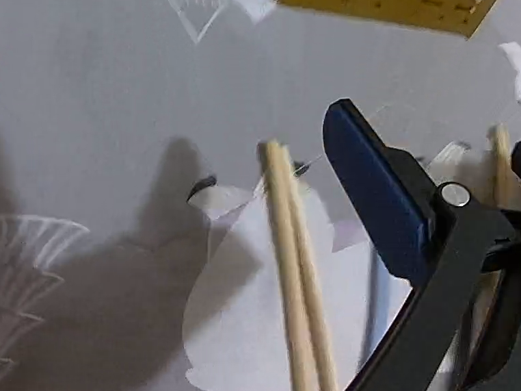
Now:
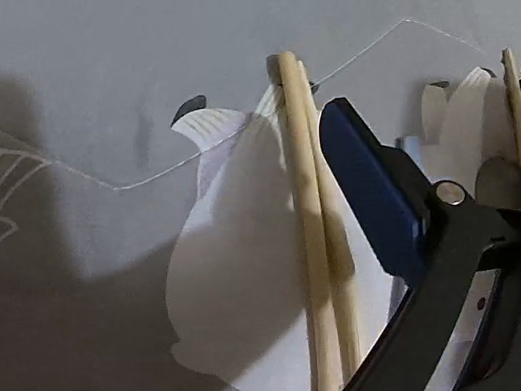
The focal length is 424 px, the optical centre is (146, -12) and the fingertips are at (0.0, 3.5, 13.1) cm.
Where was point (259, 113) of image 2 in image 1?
[258, 190]
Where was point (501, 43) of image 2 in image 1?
[479, 117]
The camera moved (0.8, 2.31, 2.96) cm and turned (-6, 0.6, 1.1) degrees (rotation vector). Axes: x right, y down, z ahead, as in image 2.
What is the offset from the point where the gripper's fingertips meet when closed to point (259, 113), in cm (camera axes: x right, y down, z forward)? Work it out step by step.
In image 1: (258, 190)
Lens distortion: too large to triangulate
Estimated depth ≈ 13.6 cm
Right of the camera ≈ 3.8 cm
Down from the camera ≈ 4.3 cm
Offset = (right, down, depth) - fingertips = (3.8, 4.3, 13.6) - (0.0, 3.5, 13.1) = (3.8, 0.8, 0.5) cm
Would closing now pinch that exact spot? maybe
